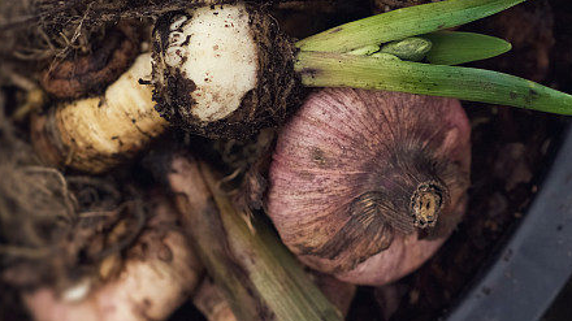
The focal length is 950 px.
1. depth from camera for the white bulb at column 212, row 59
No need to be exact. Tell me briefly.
I'd say 194 mm.
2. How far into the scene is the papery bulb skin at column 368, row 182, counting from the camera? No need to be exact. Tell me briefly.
That's 210 mm.
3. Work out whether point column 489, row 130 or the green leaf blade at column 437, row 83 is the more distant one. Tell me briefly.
That's point column 489, row 130.
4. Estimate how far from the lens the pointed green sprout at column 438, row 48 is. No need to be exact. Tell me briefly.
210 mm or so.
